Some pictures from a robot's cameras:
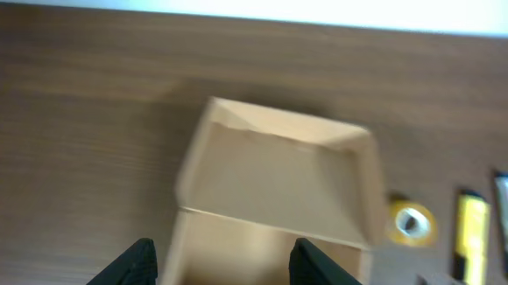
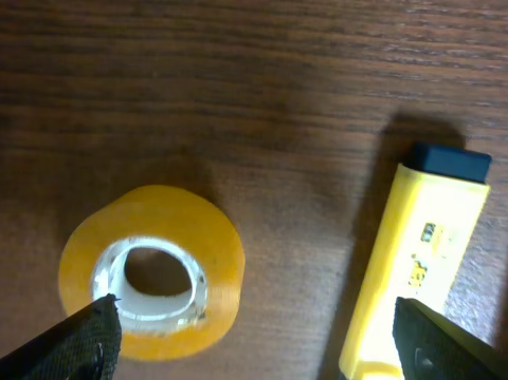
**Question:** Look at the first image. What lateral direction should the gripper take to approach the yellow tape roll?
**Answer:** right

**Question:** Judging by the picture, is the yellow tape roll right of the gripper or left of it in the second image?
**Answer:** left

